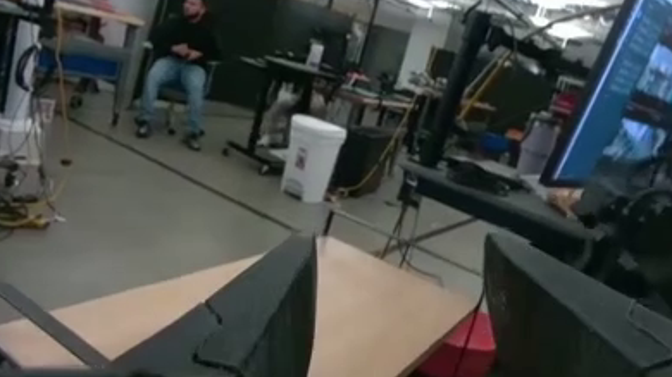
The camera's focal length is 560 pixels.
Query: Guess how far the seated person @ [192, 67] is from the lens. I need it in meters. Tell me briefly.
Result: Looks like 4.55 m.
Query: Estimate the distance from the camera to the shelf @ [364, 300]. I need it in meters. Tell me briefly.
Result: Somewhere near 0.53 m.
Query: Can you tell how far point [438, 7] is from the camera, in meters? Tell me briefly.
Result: Roughly 4.91 m from the viewpoint.
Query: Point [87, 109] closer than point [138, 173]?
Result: Nope.
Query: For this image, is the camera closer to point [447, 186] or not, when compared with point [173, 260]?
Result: Yep.
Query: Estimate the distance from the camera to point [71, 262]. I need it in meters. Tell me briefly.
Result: Point [71, 262] sits about 2.48 m away.
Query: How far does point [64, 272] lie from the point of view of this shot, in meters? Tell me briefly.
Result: 2.38 m.
